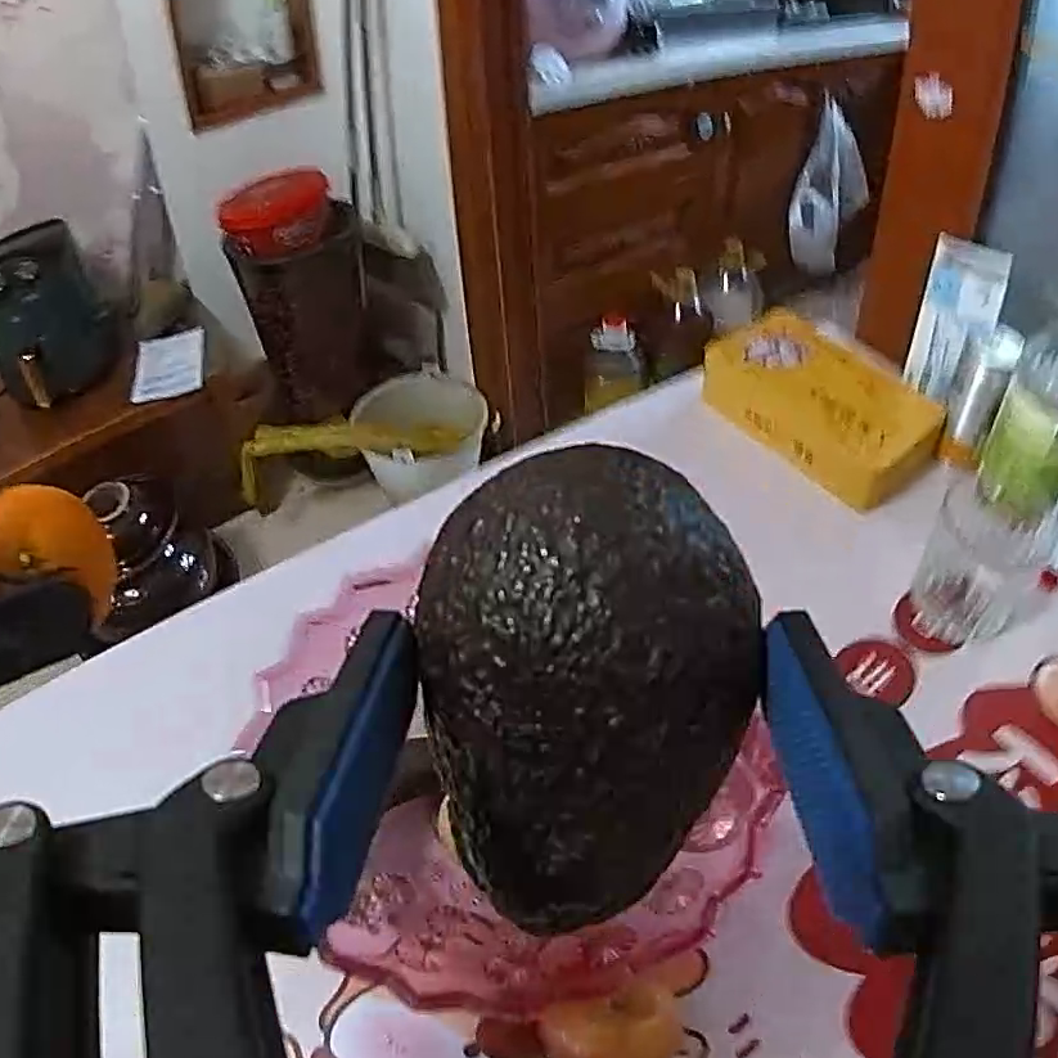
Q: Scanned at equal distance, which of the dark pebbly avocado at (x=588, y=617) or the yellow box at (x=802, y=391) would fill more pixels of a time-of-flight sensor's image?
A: the yellow box
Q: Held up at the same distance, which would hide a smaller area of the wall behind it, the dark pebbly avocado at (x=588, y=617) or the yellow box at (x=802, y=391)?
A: the dark pebbly avocado
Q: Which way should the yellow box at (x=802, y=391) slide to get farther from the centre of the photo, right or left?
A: right
